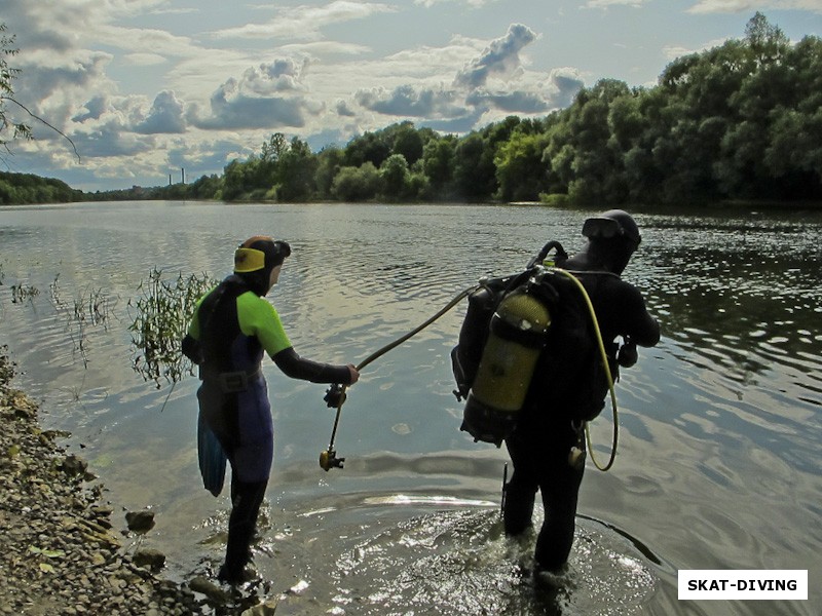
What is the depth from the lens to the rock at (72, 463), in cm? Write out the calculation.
Edges: (61, 465), (87, 465)
Physical size across the view ≈ 26.4 cm
Size in pixels = 87 - 61 = 26 px
Focal length ≈ 710 px
Distance = focal length × physical size / size in pixels = 710 × 26.4 / 26 = 720.9 cm
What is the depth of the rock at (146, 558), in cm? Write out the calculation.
Edges: (132, 554), (165, 563)
Physical size across the view ≈ 26.0 cm
Size in pixels = √((165 - 132)² + (563 - 554)²) = 34 px
Distance = focal length × physical size / size in pixels = 710 × 26.0 / 34 = 542.9 cm
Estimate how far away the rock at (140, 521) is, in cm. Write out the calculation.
Edges: (125, 520), (154, 520)
Physical size across the view ≈ 25.5 cm
Size in pixels = 154 - 125 = 29 px
Distance = focal length × physical size / size in pixels = 710 × 25.5 / 29 = 624.3 cm
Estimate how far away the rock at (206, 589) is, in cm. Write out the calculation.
Edges: (190, 579), (230, 600)
Physical size across the view ≈ 31.9 cm
Size in pixels = √((230 - 190)² + (600 - 579)²) = 45 px
Distance = focal length × physical size / size in pixels = 710 × 31.9 / 45 = 503.3 cm
